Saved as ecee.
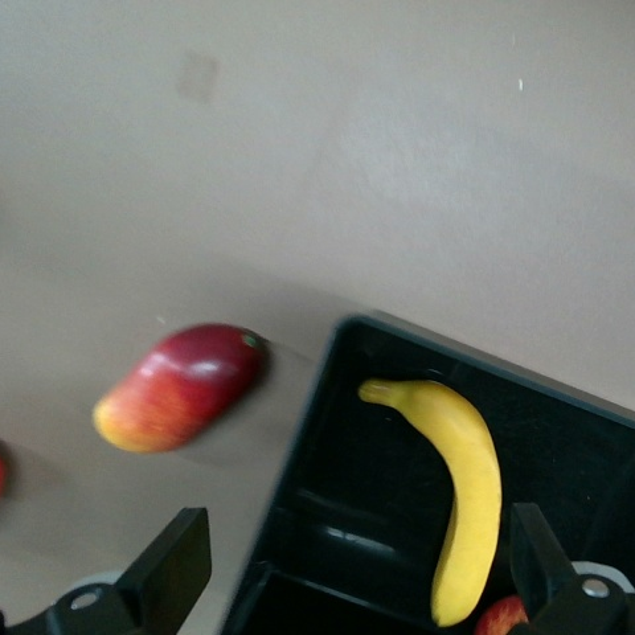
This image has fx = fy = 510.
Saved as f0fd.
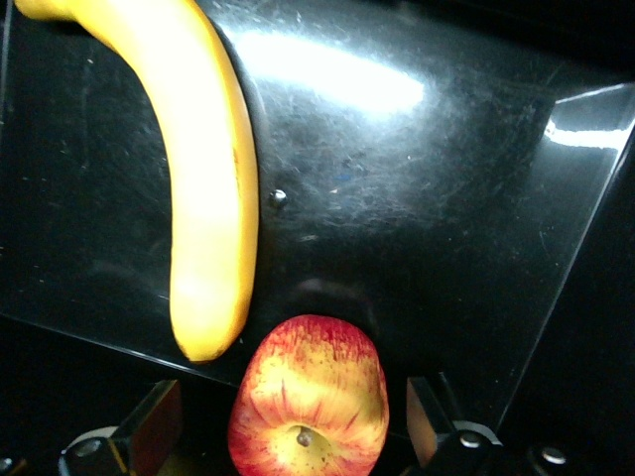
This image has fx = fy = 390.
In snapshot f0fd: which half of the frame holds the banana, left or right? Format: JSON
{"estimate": "left"}
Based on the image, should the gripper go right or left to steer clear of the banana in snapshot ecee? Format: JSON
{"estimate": "left"}
